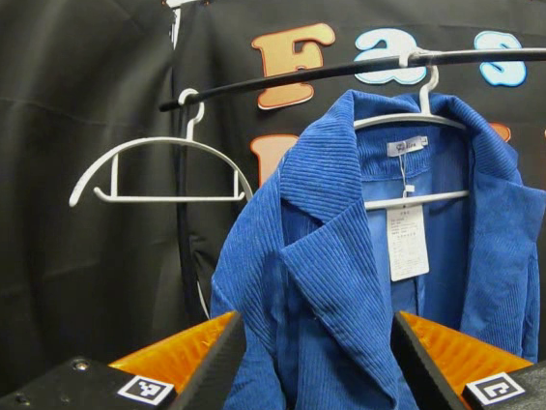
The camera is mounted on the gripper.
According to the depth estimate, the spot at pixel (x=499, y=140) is 246 millimetres from the camera.
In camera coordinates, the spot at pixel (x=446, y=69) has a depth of 734 millimetres.
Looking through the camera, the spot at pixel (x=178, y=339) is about 122 millimetres away.
